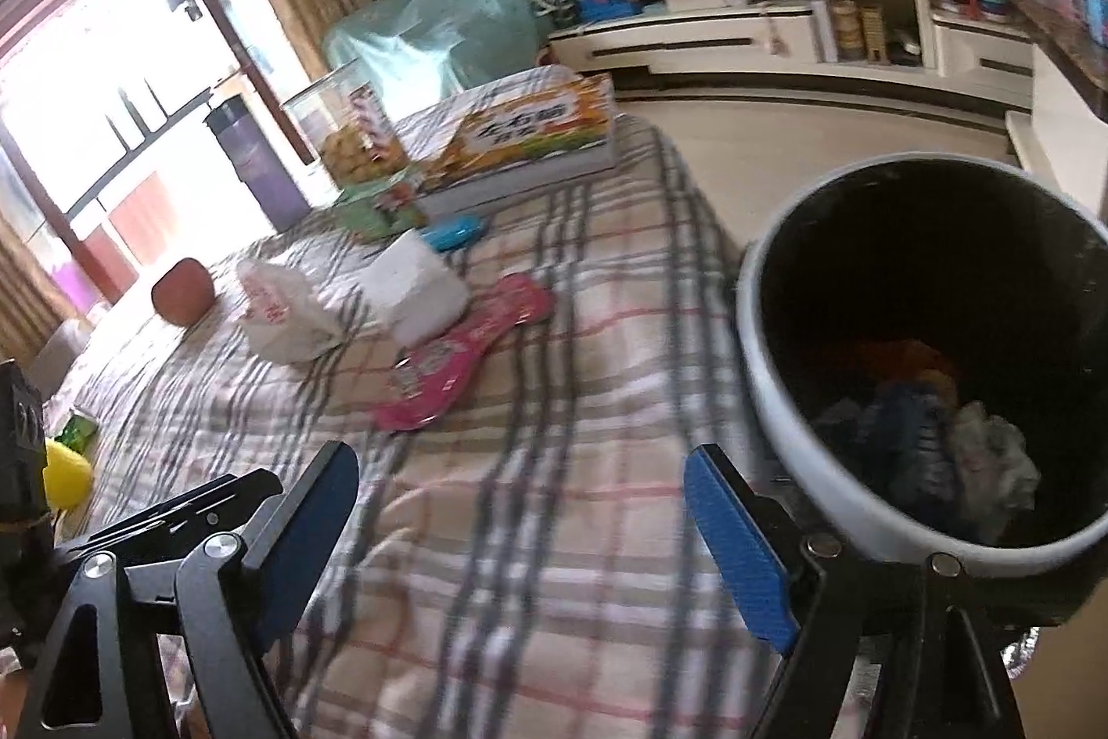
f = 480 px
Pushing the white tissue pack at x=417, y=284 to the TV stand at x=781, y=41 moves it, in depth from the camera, farther
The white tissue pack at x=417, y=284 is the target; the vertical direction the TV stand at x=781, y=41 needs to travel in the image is down.
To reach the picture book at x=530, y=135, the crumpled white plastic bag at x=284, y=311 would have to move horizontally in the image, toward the right.
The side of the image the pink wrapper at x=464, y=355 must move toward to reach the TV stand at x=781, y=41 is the right.
